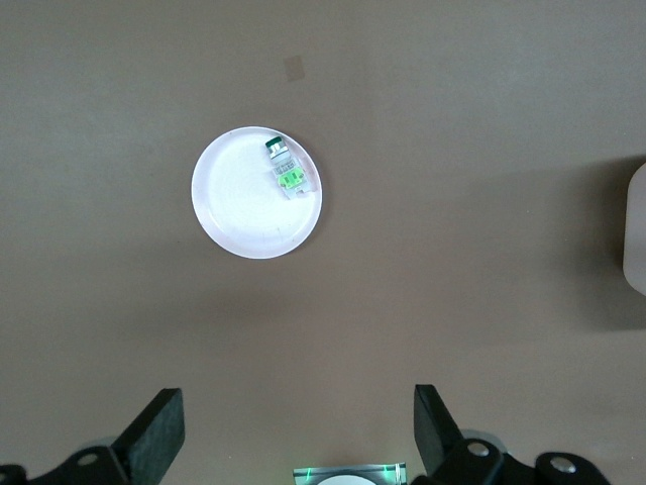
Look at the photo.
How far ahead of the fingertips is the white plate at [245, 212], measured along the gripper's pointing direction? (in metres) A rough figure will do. approx. 0.41 metres
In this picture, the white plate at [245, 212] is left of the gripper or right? left
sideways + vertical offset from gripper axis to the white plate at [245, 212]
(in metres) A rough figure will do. 0.11 metres to the left; 0.08 metres up
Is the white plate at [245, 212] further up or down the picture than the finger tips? up
